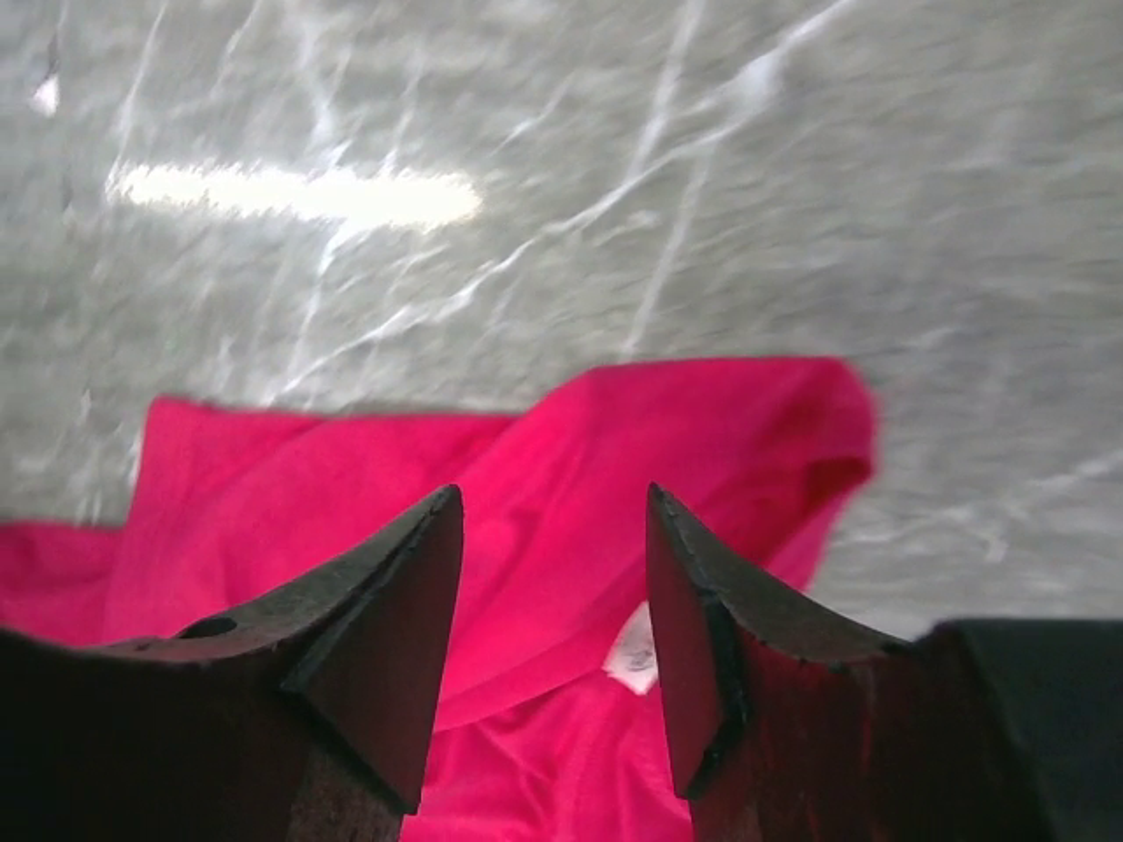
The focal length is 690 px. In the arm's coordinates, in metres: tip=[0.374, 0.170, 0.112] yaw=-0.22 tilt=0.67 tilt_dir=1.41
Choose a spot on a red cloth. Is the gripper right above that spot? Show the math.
Red cloth: at (548, 749)
Going straight down, the gripper lands at: (575, 419)
Error right in the image ≈ -0.009 m
Error up in the image ≈ -0.120 m
Image right, in the arm's axes = (cos(yaw), sin(yaw)) = (cos(-0.22), sin(-0.22)) = (0.976, -0.218)
Image up, in the arm's axes = (-sin(yaw), cos(yaw)) = (0.218, 0.976)
Move = error right * image right + error up * image up = -0.009 * (0.976, -0.218) + (-0.120) * (0.218, 0.976) = (-0.035, -0.115) m
New position = tip + move = (0.374, 0.170) + (-0.035, -0.115) = (0.339, 0.055) m
Length of the move = sqrt((-0.035)^2 + (-0.115)^2) = 0.120 m
Lined up (within 0.02 m)? 0.120 >= 0.02, so no
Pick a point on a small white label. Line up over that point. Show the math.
Small white label: at (629, 665)
Going straight down, the gripper lands at: (575, 419)
Error right in the image ≈ 0.019 m
Error up in the image ≈ -0.082 m
Image right, in the arm's axes = (cos(yaw), sin(yaw)) = (cos(-0.22), sin(-0.22)) = (0.976, -0.218)
Image up, in the arm's axes = (-sin(yaw), cos(yaw)) = (0.218, 0.976)
Move = error right * image right + error up * image up = 0.019 * (0.976, -0.218) + (-0.082) * (0.218, 0.976) = (0.001, -0.084) m
New position = tip + move = (0.374, 0.170) + (0.001, -0.084) = (0.375, 0.086) m
Length of the move = sqrt(0.001^2 + (-0.084)^2) = 0.084 m
Lined up already (within 0.02 m)? 0.084 >= 0.02, so no
